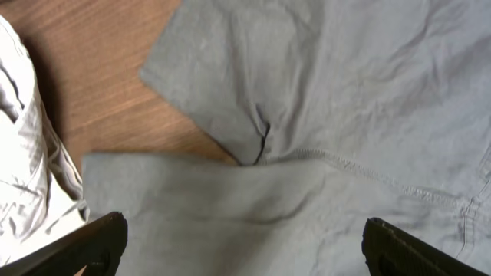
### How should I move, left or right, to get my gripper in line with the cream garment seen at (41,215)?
Going by the photo, left.

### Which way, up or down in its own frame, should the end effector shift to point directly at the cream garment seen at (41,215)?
The gripper should go down.

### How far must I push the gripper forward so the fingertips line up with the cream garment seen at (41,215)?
5.0 inches.

